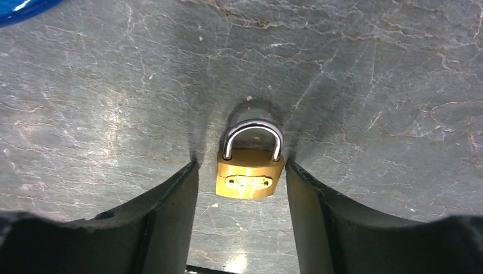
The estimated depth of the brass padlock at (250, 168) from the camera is 5.2 inches.
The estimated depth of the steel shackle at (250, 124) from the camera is 4.8 inches.
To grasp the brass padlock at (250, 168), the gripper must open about 1.4 inches.
